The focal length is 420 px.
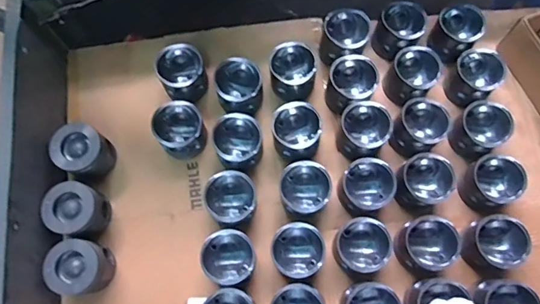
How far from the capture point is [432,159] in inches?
27.16

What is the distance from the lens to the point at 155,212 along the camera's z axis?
744mm

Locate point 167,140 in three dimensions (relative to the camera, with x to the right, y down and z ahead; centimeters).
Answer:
(-17.3, -1.8, 71.3)

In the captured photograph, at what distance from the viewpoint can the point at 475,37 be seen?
75.4 centimetres

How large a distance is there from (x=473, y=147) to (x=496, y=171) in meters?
0.06

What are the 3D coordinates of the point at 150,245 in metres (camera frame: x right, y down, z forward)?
(-0.208, 0.163, 0.727)

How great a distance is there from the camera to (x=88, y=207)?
27.24 inches

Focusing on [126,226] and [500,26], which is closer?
[126,226]

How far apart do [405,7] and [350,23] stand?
0.11 meters

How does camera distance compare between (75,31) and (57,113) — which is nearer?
(57,113)

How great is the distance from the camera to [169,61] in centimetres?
78.8

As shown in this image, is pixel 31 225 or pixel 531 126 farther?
pixel 531 126

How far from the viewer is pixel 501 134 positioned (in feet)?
2.39

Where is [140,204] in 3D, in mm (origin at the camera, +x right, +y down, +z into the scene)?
(-232, 93, 751)

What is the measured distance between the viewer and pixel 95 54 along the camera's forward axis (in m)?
0.83

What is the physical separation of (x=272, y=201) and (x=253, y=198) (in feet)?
0.18

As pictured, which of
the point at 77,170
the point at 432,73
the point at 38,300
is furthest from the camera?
the point at 432,73

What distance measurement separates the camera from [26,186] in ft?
2.14

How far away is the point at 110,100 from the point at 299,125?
37.0 cm

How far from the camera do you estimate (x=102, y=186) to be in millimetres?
760

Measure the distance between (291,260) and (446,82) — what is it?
45.0cm

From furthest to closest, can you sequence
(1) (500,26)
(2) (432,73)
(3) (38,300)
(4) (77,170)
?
(1) (500,26), (2) (432,73), (4) (77,170), (3) (38,300)

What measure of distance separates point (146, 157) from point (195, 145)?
10.2cm
